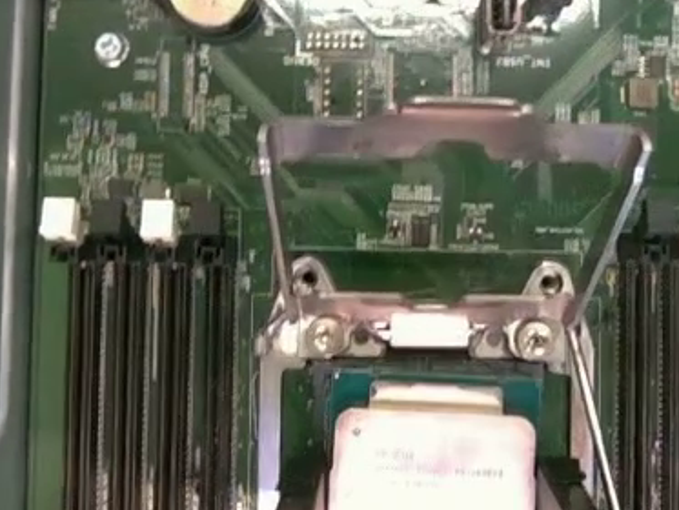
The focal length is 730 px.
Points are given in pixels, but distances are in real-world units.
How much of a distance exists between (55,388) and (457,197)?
0.330ft

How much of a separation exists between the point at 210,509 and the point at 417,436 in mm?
51

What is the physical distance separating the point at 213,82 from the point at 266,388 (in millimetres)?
71

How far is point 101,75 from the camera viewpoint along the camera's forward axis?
16.9 centimetres

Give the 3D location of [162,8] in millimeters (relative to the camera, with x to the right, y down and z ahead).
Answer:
(-40, -56, 164)

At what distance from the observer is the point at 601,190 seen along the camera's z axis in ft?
0.536

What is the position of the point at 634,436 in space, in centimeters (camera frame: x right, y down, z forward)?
(6.7, 4.1, 16.2)

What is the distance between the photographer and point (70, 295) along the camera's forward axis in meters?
0.168

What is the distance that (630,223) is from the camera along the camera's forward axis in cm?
16.1

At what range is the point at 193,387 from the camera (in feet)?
0.550

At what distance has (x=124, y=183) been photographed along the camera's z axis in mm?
169

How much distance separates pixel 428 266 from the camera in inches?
6.53

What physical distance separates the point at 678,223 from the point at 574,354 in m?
0.037

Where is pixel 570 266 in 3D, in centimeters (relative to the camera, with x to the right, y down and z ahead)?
(5.3, 0.3, 16.4)

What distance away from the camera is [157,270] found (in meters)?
0.165

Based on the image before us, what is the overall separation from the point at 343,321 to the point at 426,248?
2.5 centimetres

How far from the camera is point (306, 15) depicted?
166 millimetres

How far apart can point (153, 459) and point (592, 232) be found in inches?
4.42
